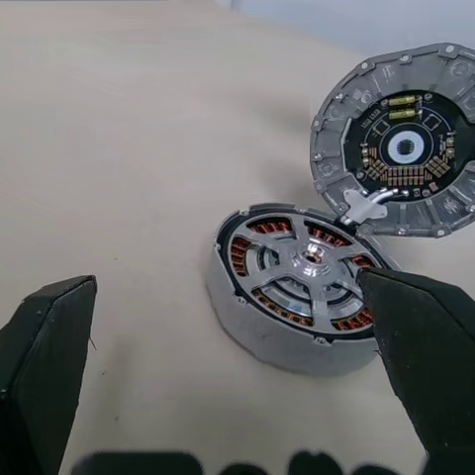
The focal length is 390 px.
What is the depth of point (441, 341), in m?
0.072
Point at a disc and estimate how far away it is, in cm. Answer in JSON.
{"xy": [287, 297], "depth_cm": 16.0}
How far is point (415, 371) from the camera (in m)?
0.080
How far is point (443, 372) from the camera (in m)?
0.071
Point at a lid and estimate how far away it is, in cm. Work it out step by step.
Position in the image: (406, 129)
Opposite edges: (405, 50), (405, 235)
Apparent span = 235 - 50 = 185 px
Physical span ~ 8.2 cm
Distance = focal length * physical span / apparent span = 390 * 8.2 / 185 = 17.3 cm
